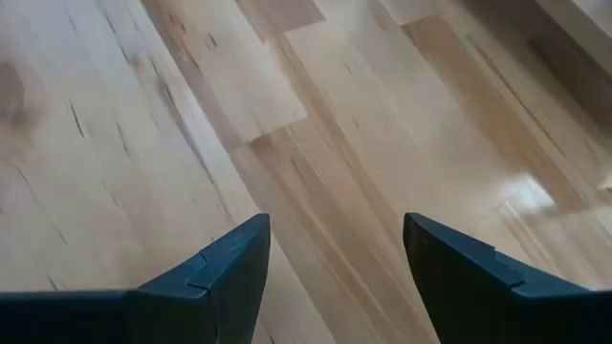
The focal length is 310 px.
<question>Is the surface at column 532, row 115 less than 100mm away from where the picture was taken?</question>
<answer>no</answer>
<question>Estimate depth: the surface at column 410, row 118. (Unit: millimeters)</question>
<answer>167</answer>
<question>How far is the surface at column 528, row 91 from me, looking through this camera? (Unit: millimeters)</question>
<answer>201</answer>
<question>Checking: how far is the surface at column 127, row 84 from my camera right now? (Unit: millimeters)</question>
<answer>134</answer>
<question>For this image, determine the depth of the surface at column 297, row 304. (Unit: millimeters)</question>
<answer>120</answer>
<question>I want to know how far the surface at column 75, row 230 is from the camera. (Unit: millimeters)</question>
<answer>110</answer>
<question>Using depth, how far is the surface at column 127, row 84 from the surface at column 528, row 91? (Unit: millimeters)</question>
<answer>232</answer>
